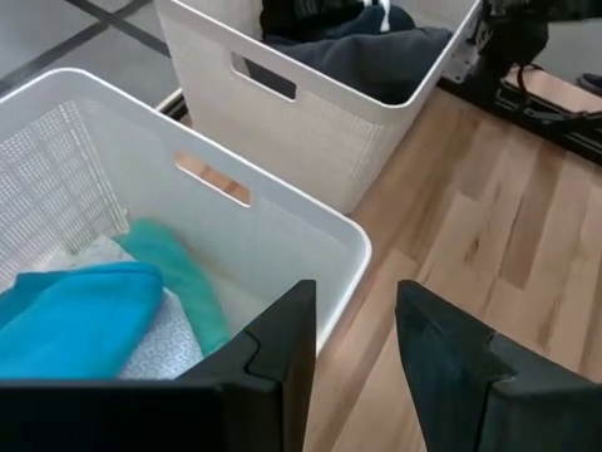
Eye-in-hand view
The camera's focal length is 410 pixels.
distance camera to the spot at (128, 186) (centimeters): 41
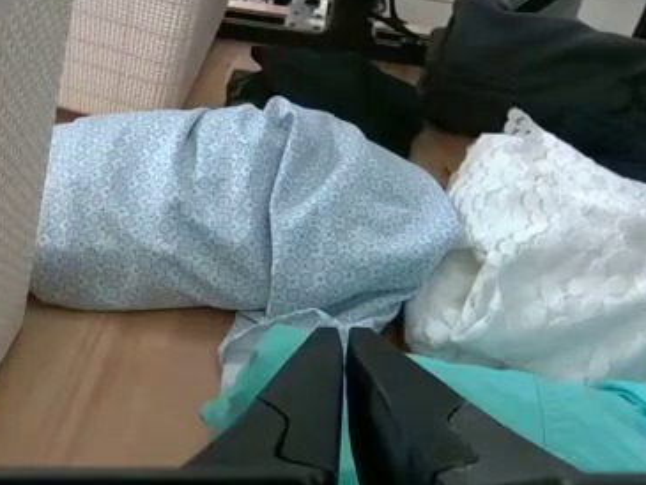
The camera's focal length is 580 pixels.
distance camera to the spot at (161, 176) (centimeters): 32
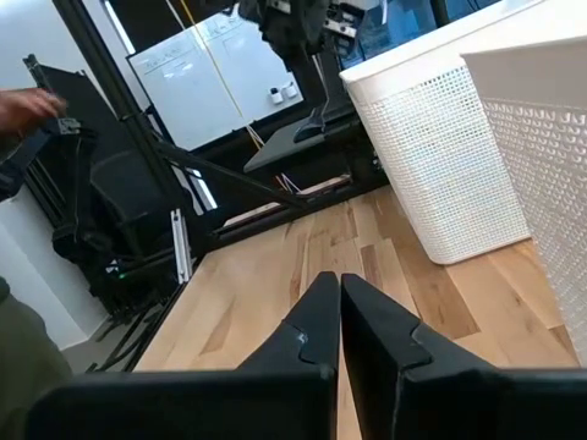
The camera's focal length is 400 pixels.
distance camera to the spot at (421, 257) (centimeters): 47
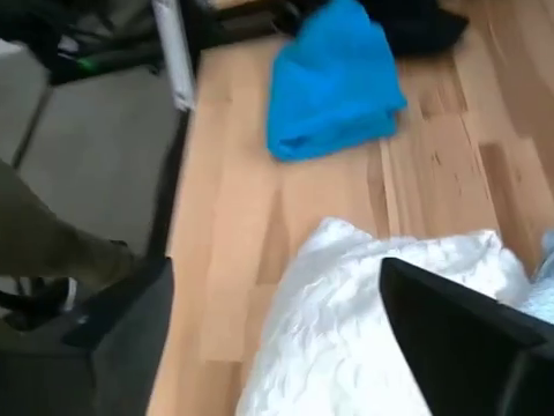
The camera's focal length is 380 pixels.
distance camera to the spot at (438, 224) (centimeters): 35
